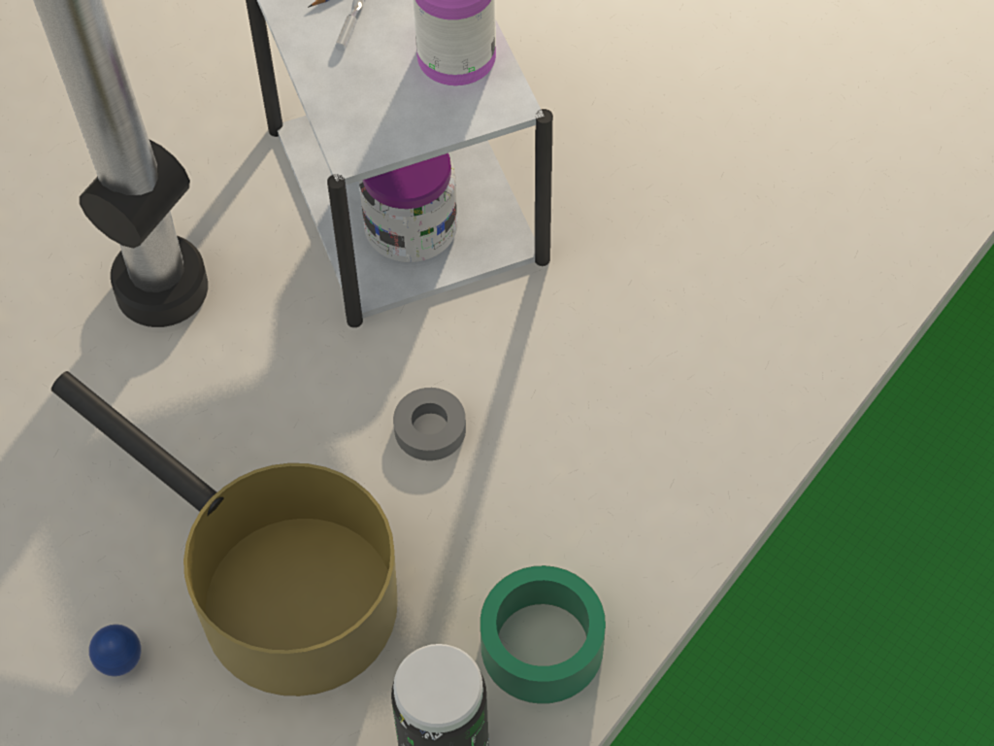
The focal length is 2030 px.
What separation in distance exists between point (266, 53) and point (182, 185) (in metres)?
0.19

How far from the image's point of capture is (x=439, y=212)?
1.83 m

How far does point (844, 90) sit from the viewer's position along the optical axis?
1993mm

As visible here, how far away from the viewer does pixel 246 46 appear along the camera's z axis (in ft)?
6.66

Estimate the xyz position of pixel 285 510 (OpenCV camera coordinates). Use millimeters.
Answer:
(-181, 118, 1739)

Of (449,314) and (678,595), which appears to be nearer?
(678,595)

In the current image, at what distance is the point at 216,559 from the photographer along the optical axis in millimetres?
1723

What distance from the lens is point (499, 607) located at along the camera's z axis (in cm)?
166.3

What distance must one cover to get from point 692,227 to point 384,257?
291mm

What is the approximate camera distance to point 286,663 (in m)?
1.61

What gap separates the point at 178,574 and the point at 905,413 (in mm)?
1168

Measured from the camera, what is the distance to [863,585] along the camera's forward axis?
96.94 inches

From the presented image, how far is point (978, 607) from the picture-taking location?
2445mm

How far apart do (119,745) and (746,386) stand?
2.063 feet

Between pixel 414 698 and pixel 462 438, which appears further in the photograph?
pixel 462 438

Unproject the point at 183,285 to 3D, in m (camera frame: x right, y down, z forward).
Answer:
(-0.284, -0.080, 1.843)

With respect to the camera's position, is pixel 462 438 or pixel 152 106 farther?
pixel 152 106
